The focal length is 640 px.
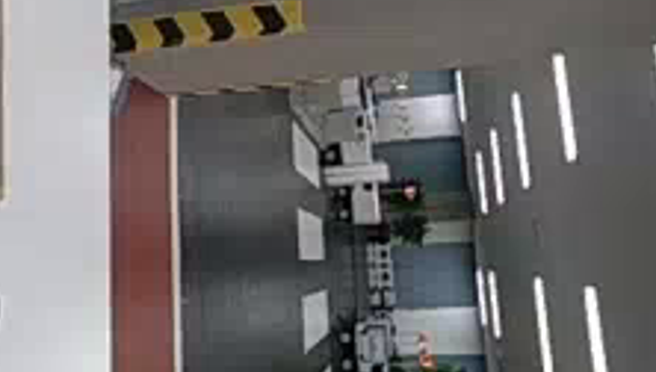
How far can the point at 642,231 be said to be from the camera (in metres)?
4.79

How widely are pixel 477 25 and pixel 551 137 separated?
5.27 m

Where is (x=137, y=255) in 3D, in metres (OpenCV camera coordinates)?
(-0.830, 0.302, 2.734)

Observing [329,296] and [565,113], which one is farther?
[329,296]

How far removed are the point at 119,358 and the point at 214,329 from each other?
1262 millimetres

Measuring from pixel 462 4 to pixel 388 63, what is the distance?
612 millimetres

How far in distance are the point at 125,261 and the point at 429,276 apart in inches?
412.88

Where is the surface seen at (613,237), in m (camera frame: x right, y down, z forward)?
(2.240, 0.398, 5.460)

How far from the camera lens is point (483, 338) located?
487.24 inches

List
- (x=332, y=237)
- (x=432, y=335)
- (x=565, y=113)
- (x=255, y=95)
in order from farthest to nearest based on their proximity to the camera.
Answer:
1. (x=432, y=335)
2. (x=332, y=237)
3. (x=565, y=113)
4. (x=255, y=95)

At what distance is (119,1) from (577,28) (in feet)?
5.67

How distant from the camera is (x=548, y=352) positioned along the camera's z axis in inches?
325.32

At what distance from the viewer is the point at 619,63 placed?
4911 millimetres

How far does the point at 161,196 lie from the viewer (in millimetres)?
3028

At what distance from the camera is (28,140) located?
0.50m

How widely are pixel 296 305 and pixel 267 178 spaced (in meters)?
1.56

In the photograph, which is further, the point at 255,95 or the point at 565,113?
the point at 565,113

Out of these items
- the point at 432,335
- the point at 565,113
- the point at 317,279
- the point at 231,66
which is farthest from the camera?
the point at 432,335

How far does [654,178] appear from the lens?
4.47m

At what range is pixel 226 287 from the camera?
404.9 centimetres

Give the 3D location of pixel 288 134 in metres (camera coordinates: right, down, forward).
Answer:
(-0.431, -0.543, 6.674)

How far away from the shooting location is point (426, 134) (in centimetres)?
1250.3

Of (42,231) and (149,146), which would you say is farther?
(149,146)
